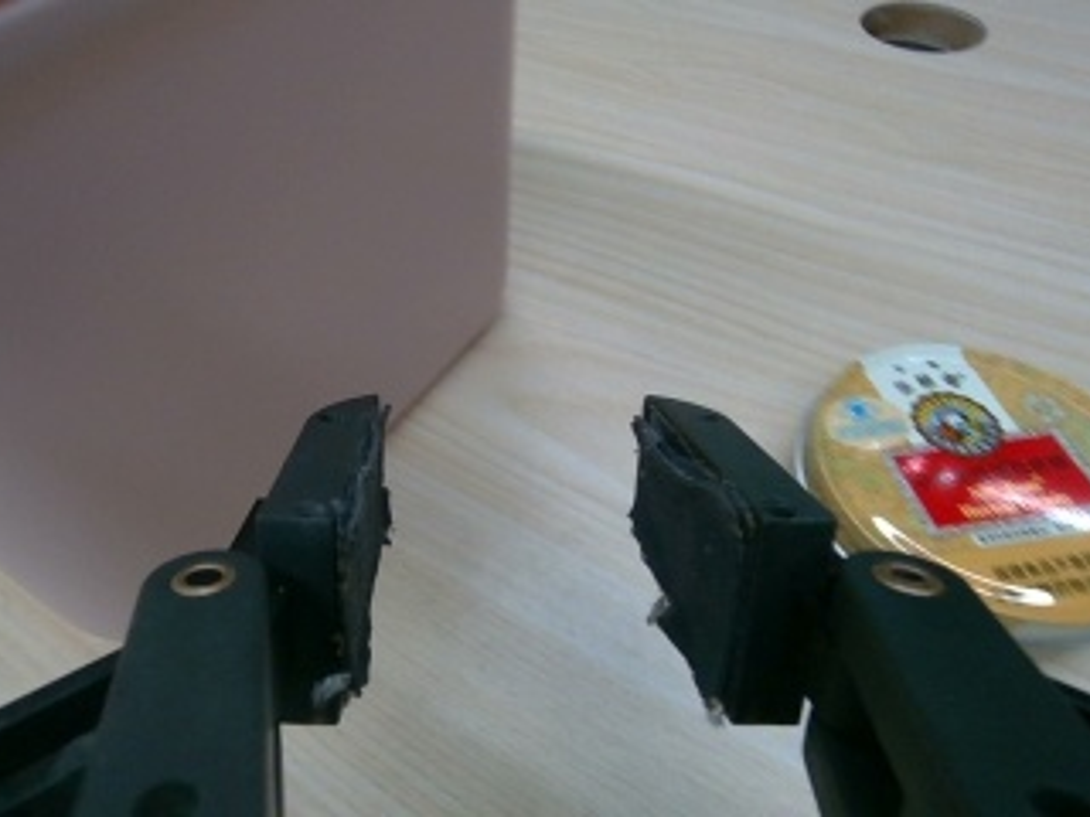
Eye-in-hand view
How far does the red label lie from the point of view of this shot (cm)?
roughly 15.1 centimetres
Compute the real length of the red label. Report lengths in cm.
roughly 3.5 centimetres
